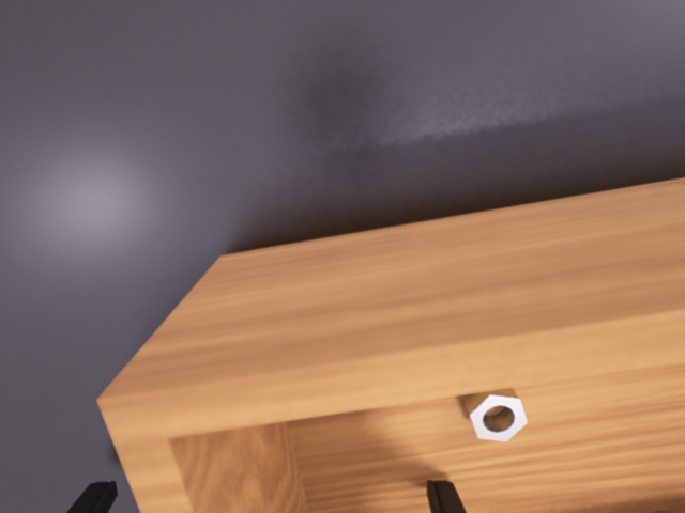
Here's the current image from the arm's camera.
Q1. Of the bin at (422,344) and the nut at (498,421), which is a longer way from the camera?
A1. nut

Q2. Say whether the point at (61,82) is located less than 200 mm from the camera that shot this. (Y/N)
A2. Y

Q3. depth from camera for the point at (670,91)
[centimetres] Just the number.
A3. 10.0

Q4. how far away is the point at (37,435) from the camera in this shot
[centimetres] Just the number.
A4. 12.7

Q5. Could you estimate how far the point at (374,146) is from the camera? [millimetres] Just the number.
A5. 103

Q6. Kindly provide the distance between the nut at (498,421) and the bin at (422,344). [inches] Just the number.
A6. 3.1

